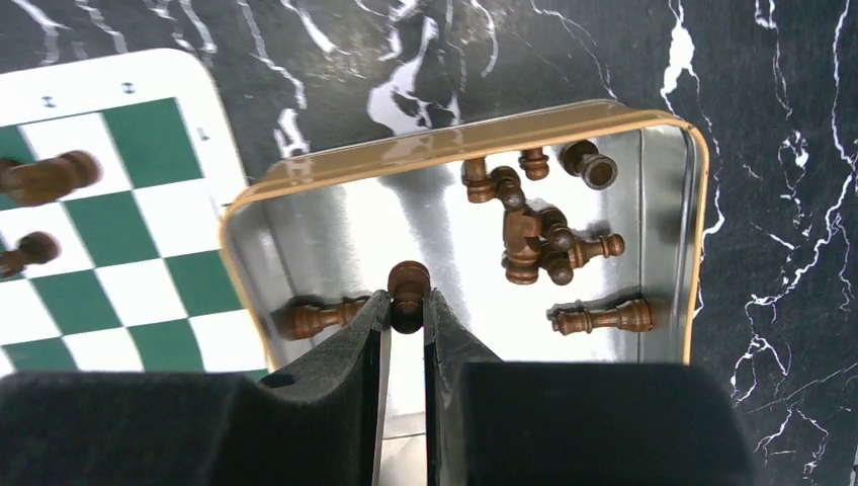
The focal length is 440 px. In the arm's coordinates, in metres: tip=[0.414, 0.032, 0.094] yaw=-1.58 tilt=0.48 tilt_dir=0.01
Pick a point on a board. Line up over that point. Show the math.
Board: at (130, 306)
Spot straight below the gripper: (413, 225)
Offset right in the image ≈ -0.155 m
Offset up in the image ≈ -0.046 m
Image right, in the arm's axes = (cos(yaw), sin(yaw)) = (cos(-1.58), sin(-1.58)) = (-0.009, -1.000)
Image up, in the arm's axes = (-sin(yaw), cos(yaw)) = (1.000, -0.009)
Move = offset right · image right + offset up · image up = -0.155 · (-0.009, -1.000) + (-0.046) · (1.000, -0.009) = (-0.045, 0.155) m
Target = tip + move = (0.414, 0.032) + (-0.045, 0.155) = (0.369, 0.187) m
Distance to move = √((-0.045)² + 0.155²) = 0.161 m
Lined up before the move (within 0.02 m)? 0.161 ≥ 0.02, so no
